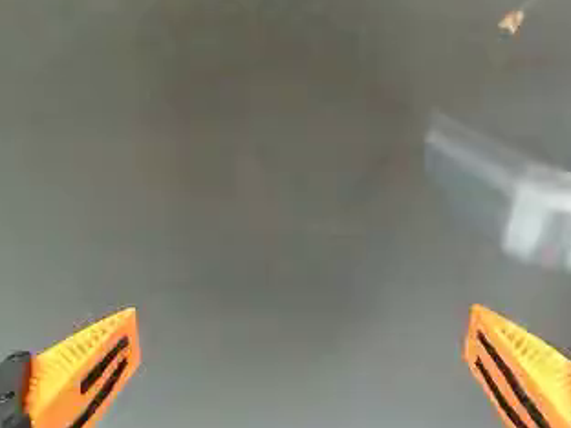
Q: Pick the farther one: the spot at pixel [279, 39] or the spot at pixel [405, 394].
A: spot at pixel [405, 394]
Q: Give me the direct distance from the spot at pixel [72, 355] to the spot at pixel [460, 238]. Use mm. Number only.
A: 167
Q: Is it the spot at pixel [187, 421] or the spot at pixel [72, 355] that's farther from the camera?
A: spot at pixel [187, 421]
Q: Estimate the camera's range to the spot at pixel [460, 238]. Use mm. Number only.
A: 204
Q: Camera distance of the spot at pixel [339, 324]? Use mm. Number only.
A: 239
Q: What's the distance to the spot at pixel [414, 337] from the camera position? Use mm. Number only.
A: 246
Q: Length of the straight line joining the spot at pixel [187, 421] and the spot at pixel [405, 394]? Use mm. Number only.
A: 147
